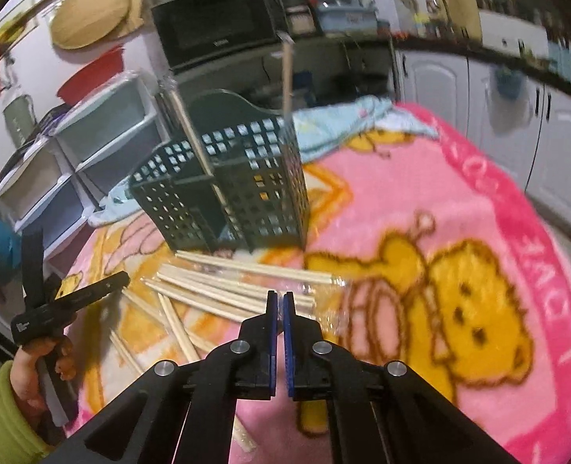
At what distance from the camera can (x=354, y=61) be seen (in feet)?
3.96

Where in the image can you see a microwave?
(219, 24)

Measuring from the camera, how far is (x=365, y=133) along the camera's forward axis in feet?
1.35

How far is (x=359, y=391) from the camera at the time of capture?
57 mm

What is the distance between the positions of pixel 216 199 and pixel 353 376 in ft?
0.65

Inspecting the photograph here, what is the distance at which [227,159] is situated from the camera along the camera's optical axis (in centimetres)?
21.7

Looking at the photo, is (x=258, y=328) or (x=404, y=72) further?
(x=404, y=72)

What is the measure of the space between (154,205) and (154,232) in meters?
0.13

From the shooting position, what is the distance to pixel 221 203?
220 millimetres

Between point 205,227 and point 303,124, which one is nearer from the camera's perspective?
point 205,227

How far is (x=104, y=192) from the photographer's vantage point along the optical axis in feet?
2.23

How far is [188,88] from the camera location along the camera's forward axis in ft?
2.97

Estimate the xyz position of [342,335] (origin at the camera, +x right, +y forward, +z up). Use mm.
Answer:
(45, 171, -80)

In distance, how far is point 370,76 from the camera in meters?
1.12

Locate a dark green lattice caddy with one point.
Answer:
(242,194)

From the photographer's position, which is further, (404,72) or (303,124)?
(404,72)

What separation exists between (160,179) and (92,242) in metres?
0.35

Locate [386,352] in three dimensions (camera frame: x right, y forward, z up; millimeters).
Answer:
(75, 151, -88)

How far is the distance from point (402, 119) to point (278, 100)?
21.49 inches
